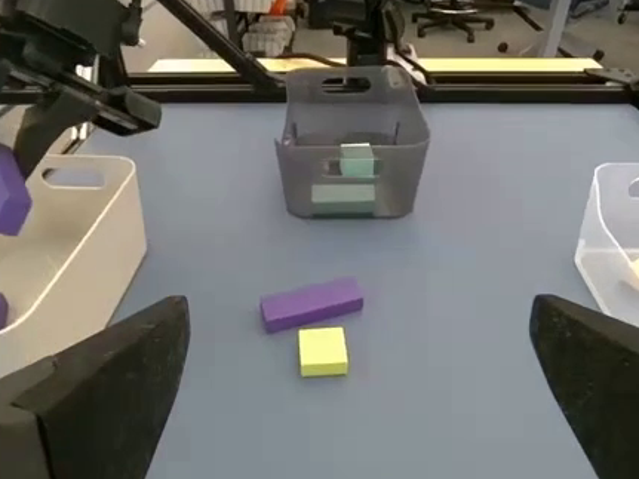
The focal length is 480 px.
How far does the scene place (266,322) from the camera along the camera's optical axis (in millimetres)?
347

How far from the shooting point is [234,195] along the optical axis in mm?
495

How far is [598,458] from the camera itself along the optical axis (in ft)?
0.28

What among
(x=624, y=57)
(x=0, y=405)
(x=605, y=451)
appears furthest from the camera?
(x=624, y=57)

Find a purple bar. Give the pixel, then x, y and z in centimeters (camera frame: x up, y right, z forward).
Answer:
(310, 303), at (-4.7, -0.7, 35.5)

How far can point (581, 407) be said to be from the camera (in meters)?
0.09

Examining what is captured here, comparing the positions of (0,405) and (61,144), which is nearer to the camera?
(0,405)

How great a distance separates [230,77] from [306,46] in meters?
2.34

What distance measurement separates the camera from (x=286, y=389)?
0.32m

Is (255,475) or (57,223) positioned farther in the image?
(57,223)

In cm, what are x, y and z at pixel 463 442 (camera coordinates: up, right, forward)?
(-12.0, 8.5, 28.5)

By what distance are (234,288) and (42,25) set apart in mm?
222

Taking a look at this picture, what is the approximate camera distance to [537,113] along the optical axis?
2.059 feet

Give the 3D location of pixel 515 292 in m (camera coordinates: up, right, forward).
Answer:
(-0.042, 0.154, 0.380)

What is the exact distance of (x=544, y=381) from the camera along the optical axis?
1.040 feet

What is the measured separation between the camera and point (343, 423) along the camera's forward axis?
0.30 meters

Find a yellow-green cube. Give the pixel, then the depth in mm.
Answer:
[323,350], 321 mm

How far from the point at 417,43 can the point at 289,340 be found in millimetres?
3182

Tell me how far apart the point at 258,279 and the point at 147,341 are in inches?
12.36
